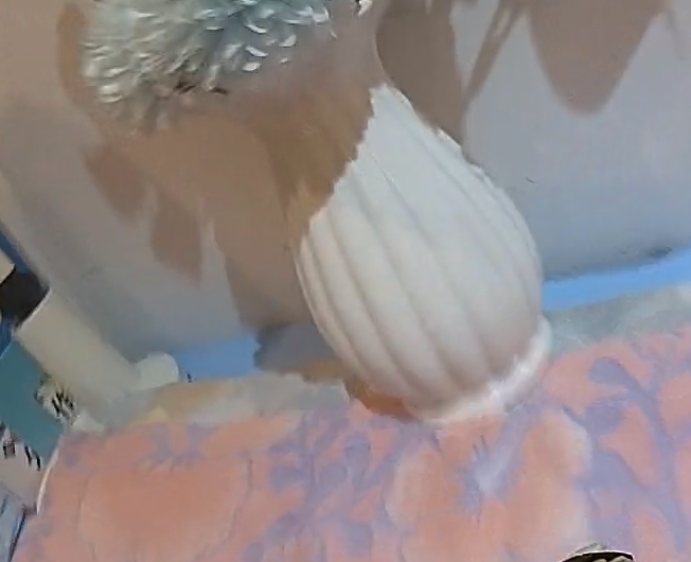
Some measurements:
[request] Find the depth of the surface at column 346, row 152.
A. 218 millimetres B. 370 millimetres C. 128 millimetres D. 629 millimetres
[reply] A
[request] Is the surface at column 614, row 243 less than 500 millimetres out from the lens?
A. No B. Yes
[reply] B
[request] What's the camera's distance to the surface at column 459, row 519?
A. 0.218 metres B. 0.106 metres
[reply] A
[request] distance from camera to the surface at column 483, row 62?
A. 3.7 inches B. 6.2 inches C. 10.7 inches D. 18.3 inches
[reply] C
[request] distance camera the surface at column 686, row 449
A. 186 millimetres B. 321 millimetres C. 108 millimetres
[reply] A
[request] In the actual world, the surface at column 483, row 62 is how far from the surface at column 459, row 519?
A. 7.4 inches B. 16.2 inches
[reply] A
